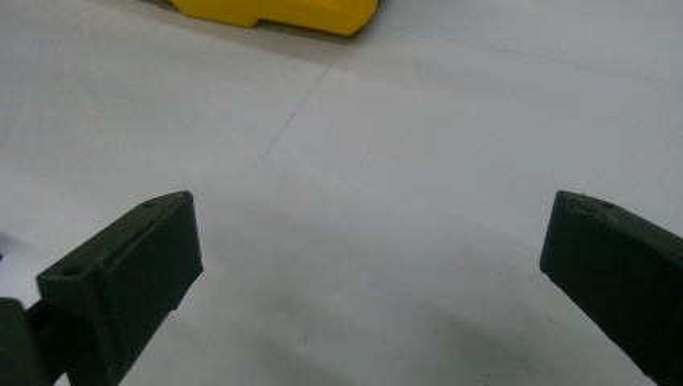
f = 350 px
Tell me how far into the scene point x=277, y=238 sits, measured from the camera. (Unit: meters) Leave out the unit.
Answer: 0.133
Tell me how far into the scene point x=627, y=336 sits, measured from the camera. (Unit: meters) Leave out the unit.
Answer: 0.067
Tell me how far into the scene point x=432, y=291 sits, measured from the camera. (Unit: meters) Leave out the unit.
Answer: 0.120
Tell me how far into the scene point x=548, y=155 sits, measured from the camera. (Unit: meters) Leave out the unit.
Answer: 0.160
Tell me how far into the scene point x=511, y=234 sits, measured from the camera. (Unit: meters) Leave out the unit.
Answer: 0.135
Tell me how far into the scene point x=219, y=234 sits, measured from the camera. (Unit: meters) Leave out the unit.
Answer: 0.133
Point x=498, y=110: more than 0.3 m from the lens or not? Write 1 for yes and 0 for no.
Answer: 0
